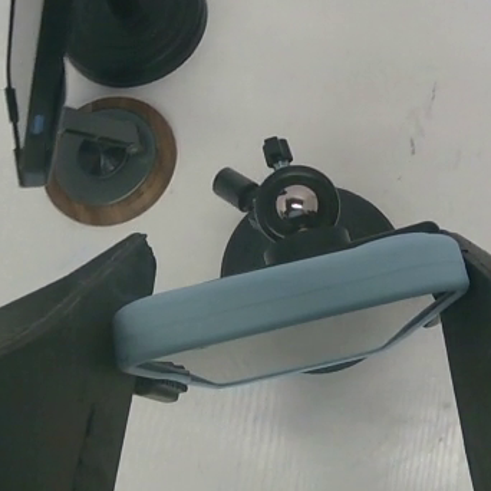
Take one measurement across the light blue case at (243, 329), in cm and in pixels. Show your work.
Actual size: about 7.1 cm
Edge pixels: (118, 360), (465, 275)
Apparent size = sqrt((465 - 118)^2 + (360 - 275)^2) = 357 px
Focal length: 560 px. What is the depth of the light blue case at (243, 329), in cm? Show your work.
Distance from the camera = focal length * actual size / apparent size = 560 * 7.1 / 357 = 11.1 cm
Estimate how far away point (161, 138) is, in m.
0.381
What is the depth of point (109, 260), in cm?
12.1
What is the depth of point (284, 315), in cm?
10.8
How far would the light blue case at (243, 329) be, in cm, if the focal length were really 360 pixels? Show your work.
Distance from the camera = focal length * actual size / apparent size = 360 * 7.1 / 357 = 7.2 cm
